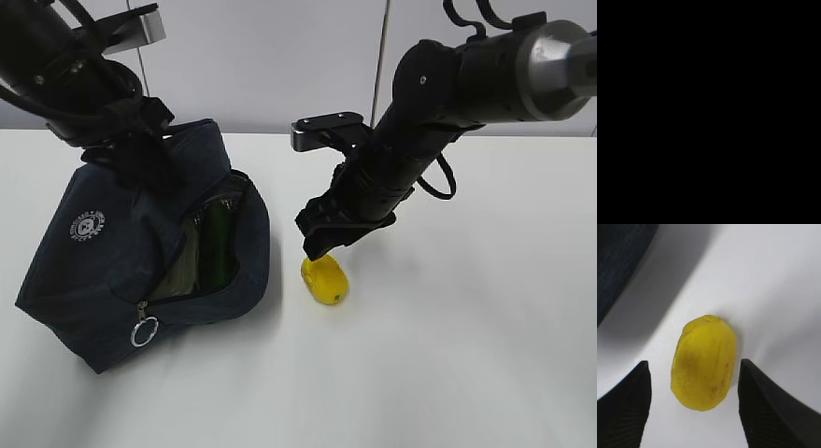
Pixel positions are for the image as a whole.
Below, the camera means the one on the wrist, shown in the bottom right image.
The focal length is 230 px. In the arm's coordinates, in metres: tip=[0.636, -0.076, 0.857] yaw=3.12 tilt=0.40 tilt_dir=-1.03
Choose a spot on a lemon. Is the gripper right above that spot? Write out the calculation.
Lemon: at (703, 361)
Going straight down, the gripper lands at: (702, 361)
Error right in the image ≈ 0.001 m
Error up in the image ≈ 0.000 m
Image right, in the arm's axes = (cos(yaw), sin(yaw)) = (cos(3.12), sin(3.12)) = (-1.000, 0.022)
Image up, in the arm's axes = (-sin(yaw), cos(yaw)) = (-0.022, -1.000)
Move = error right * image right + error up * image up = 0.001 * (-1.000, 0.022) + 0.000 * (-0.022, -1.000) = (-0.001, 0.000) m
New position = tip + move = (0.636, -0.076) + (-0.001, 0.000) = (0.635, -0.076) m
Length of the move = sqrt((-0.001)^2 + 0.000^2) = 0.001 m
Lined up (within 0.02 m)? 0.001 < 0.02, so yes
